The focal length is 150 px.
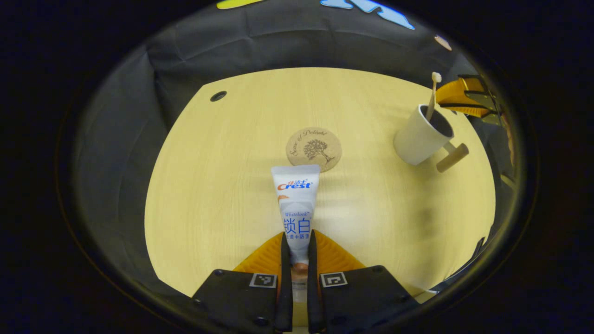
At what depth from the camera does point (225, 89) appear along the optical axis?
0.381 metres

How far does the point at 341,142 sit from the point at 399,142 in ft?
0.385

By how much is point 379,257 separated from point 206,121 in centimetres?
49.3

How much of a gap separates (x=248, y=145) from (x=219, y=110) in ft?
0.605

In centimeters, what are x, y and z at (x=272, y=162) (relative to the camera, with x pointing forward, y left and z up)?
(24.9, 4.3, 1.3)

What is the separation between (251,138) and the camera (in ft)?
0.904

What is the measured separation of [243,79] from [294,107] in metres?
0.294

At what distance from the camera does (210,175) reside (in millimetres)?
242

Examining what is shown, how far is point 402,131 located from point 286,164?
22.8 cm

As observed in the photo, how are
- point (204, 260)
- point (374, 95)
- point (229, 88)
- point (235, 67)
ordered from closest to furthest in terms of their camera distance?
point (204, 260), point (374, 95), point (229, 88), point (235, 67)

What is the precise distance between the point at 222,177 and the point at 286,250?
0.639ft

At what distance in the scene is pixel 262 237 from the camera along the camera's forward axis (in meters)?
0.192

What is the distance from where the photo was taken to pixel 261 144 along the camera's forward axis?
0.267 metres

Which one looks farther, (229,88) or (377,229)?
(229,88)

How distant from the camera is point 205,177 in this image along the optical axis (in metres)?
0.240

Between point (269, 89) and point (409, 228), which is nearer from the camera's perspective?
point (409, 228)

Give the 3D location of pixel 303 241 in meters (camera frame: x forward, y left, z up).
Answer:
(0.110, -0.005, -0.070)

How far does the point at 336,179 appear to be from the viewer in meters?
0.231

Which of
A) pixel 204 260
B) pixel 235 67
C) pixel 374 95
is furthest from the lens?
pixel 235 67

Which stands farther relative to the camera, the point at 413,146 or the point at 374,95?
the point at 374,95

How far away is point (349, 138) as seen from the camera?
0.871 ft

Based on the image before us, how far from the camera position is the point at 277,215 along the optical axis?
0.208m

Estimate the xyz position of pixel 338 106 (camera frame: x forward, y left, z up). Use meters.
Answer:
(0.309, -0.096, 0.167)
